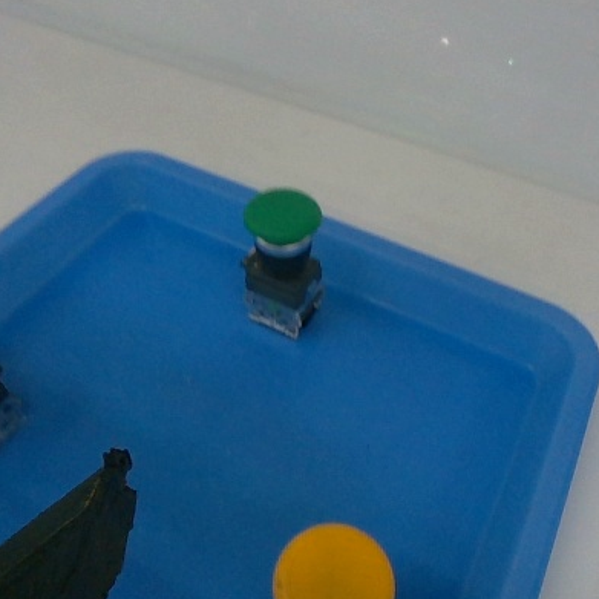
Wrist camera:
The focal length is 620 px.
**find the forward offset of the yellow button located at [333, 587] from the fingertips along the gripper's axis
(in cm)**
Roughly 5.0 cm.

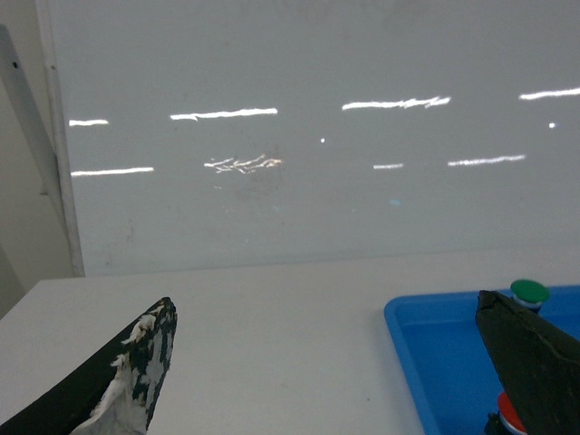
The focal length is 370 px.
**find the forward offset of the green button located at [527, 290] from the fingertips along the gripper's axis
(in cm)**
Roughly 23.4 cm.

